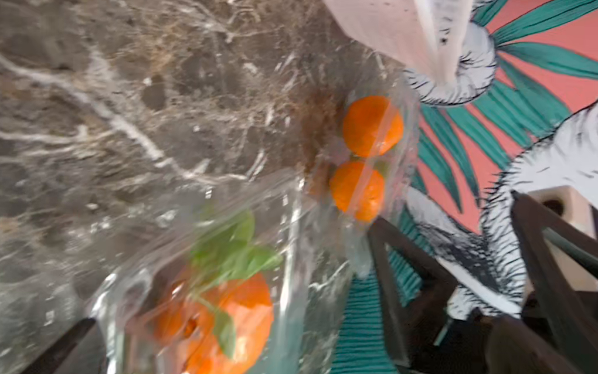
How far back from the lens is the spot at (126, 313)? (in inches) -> 8.5
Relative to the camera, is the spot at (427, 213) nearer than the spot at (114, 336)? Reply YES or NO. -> NO
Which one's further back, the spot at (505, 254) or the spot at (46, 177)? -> spot at (505, 254)
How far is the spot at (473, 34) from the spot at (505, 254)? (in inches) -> 13.5
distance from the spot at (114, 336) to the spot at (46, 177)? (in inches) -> 3.7
